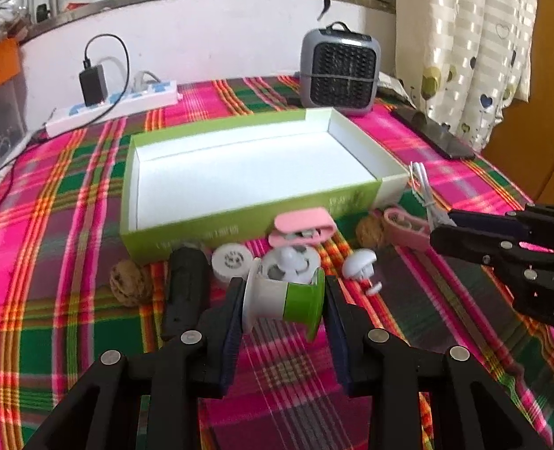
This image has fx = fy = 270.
How far from the camera would you say the spot at pixel x=315, y=380 is? A rough figure will do. Close to 137 mm.
distance from camera to the spot at pixel x=88, y=195? A rough figure will do. It's about 235 mm away.
Which object, the spot at pixel x=145, y=234 or the spot at pixel x=208, y=420, has more distance to the camera? The spot at pixel x=145, y=234 is deeper.
From where this photo was taken, how far away is the spot at pixel x=237, y=296? A rough figure will do. About 104 mm from the camera.
Does the spot at pixel x=491, y=243 lie farther from the camera than the spot at pixel x=153, y=117? No.
